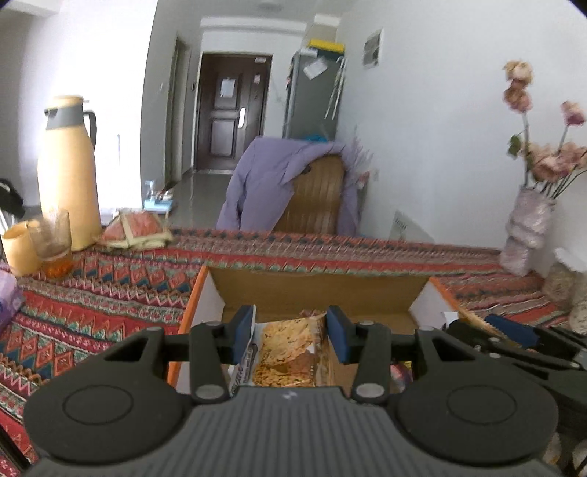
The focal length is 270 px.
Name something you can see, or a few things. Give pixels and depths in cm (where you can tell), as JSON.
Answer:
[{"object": "tall yellow thermos jug", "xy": [70, 176], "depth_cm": 38.5}, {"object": "open cardboard box", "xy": [323, 290], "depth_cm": 37.1}, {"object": "purple jacket", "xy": [263, 180], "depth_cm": 111.3}, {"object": "glass cup", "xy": [53, 242]}]

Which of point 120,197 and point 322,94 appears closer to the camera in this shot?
point 120,197

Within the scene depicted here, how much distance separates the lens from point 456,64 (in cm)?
91.3

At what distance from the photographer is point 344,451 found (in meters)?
0.040

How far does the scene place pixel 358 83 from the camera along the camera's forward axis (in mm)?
2157

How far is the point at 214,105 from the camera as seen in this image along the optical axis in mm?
4027

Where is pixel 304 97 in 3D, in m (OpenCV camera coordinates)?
(0.144, -1.587, 2.657)

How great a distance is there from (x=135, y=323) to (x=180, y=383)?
0.169 metres

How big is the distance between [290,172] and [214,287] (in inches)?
33.44

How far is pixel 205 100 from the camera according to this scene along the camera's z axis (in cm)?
396.4

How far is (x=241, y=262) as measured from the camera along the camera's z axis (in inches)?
19.53

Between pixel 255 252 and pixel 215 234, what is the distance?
0.387 feet

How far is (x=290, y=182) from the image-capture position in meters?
1.125

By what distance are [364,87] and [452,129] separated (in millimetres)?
1313

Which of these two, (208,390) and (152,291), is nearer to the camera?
(208,390)

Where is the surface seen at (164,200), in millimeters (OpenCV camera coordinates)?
(-1280, -443, 2543)

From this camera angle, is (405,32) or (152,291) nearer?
(152,291)

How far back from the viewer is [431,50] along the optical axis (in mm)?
1071
